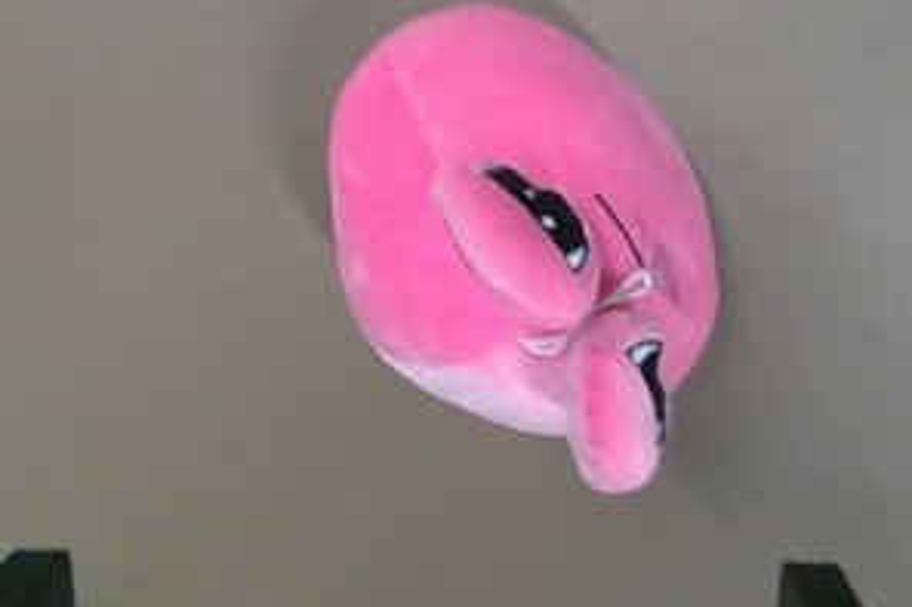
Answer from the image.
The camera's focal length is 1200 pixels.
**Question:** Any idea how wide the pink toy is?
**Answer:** 17.3 cm

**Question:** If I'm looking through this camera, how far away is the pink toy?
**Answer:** 37.4 cm

